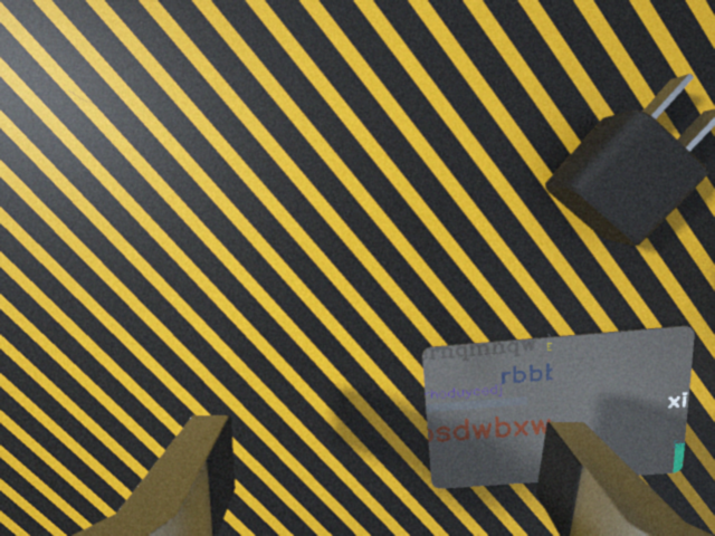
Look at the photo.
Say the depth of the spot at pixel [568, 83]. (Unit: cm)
11.2 cm
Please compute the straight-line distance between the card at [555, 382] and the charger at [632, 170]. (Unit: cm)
7.0 cm
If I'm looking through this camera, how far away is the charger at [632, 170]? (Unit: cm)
9.8 cm
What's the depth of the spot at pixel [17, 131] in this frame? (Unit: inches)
4.7 in
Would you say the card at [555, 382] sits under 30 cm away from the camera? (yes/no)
yes
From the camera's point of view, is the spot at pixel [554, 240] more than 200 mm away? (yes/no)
no
